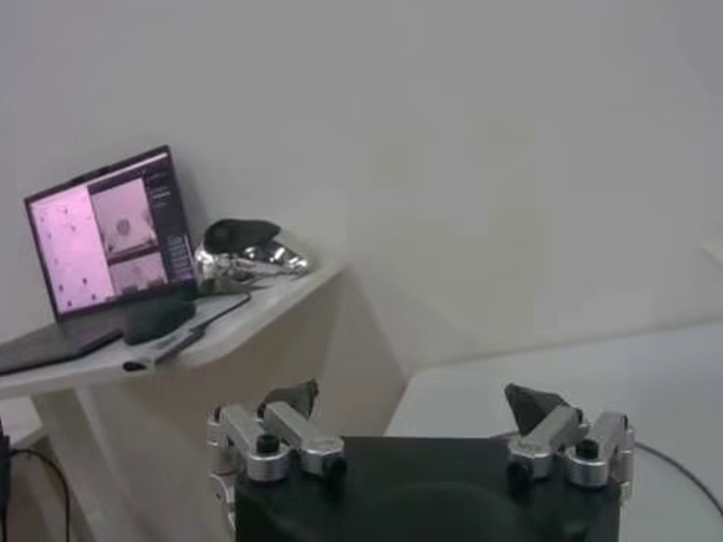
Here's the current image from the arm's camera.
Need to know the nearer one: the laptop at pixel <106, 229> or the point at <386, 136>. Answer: point at <386, 136>
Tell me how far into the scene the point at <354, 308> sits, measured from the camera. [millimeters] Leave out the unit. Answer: 815
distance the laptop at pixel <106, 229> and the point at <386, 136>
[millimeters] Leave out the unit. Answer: 542
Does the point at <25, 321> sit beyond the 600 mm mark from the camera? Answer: Yes.
